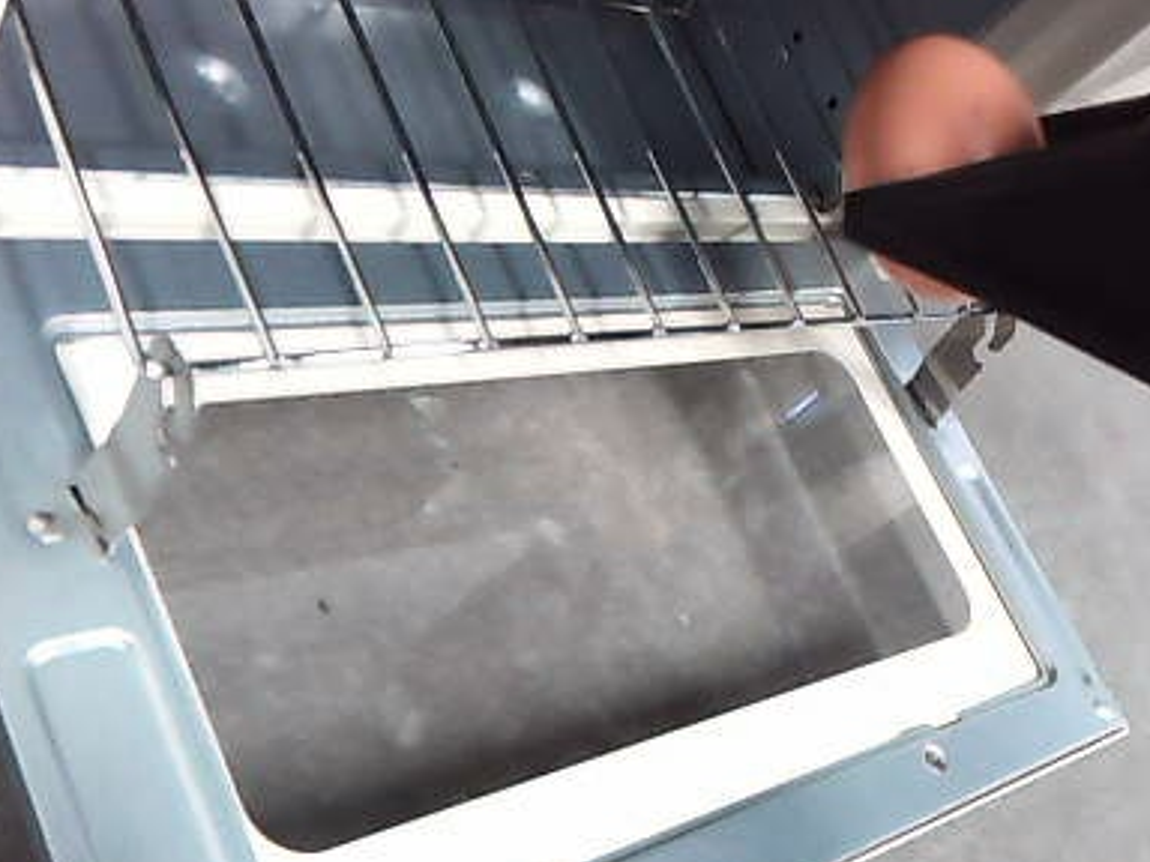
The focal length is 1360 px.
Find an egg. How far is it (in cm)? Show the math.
Pixel: (932, 115)
Edge pixels: (914, 41), (945, 166)
Size in the image = sqrt((945 - 914)**2 + (166 - 41)**2) = 129 px
True size ~ 3.2 cm
Distance = focal length * true size / size in the image = 1360 * 3.2 / 129 = 33.7 cm
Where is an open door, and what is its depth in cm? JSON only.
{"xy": [151, 803], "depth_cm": 22.2}
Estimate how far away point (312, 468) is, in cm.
31.6
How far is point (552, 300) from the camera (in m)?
0.340
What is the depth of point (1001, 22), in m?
0.358
